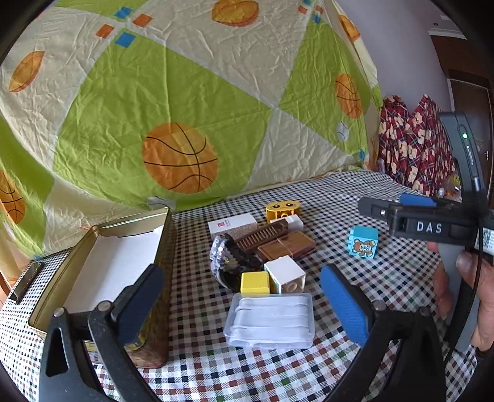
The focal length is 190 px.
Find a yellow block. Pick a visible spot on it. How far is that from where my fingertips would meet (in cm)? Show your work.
Where the fingertips would meet: pixel (241, 260), depth ≈ 13.1 cm
Yellow block: pixel (254, 282), depth ≈ 18.7 cm
Forward = object depth - fingertip depth = 18.7 - 13.1 = 5.6 cm
Right of the fingertips ≈ 1.4 cm
Down from the fingertips ≈ 3.9 cm
Total distance = √(forward² + right² + down²) = √(5.6² + 1.4² + 3.9²) = 7.0 cm
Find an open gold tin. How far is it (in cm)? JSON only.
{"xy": [102, 268], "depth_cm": 25.7}
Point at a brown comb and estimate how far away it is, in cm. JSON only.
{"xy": [262, 235], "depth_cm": 27.2}
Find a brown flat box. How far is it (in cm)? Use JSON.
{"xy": [287, 245], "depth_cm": 25.2}
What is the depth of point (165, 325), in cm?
16.2
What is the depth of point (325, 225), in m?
0.308
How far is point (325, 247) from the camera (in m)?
0.260
